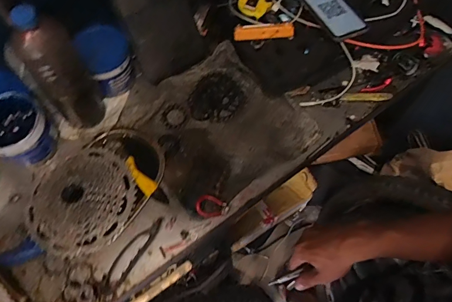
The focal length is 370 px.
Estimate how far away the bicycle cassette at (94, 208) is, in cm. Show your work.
Opposite edges: (28, 230), (131, 174)
Actual size ≈ 19.1 cm
Size in the image = sqrt((131 - 28)^2 + (230 - 174)^2) = 117 px
Distance from the camera = focal length * actual size / size in the image = 370 * 19.1 / 117 = 60.4 cm
